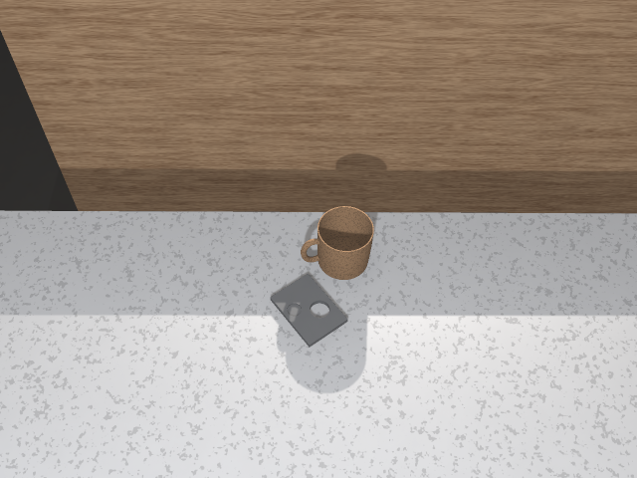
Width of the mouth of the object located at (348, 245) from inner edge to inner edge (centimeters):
8.7
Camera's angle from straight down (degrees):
35
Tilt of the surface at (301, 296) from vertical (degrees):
90
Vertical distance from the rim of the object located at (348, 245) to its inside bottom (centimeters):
8.4
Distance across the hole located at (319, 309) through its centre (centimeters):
3.2
